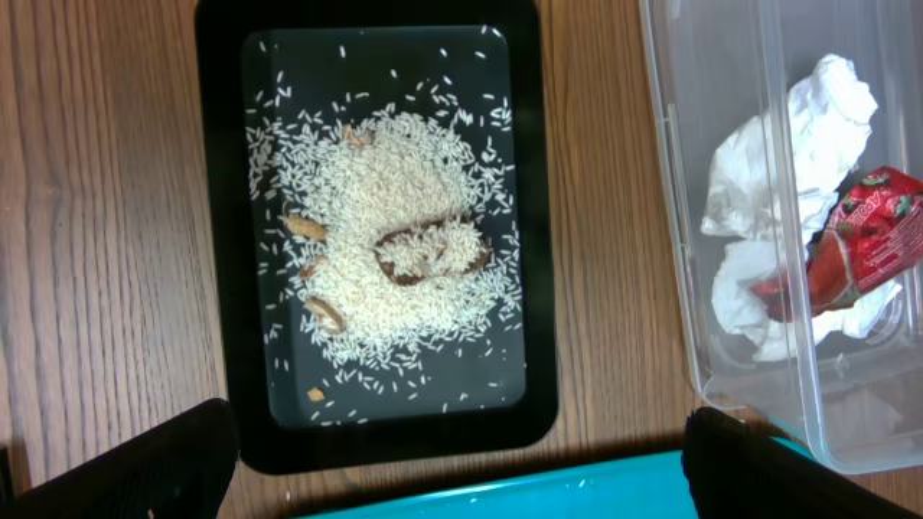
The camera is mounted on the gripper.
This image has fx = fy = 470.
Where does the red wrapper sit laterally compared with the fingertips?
26.5 centimeters right.
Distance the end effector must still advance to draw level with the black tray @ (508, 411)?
Looks like 16.7 centimeters.
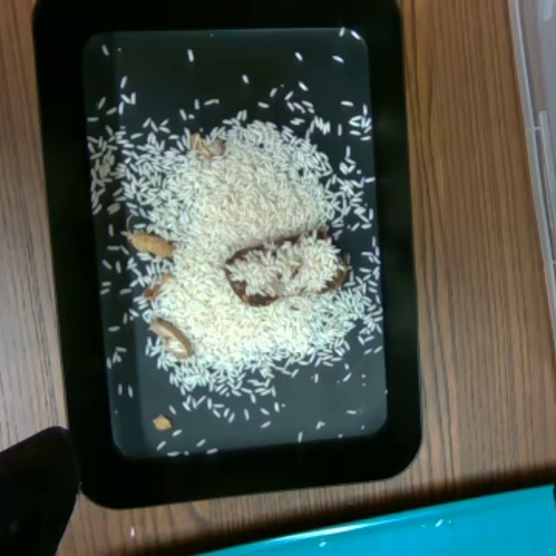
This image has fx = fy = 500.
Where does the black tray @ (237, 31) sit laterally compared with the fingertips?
4.9 centimeters left.
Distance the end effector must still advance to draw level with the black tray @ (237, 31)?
Looks like 25.5 centimeters.
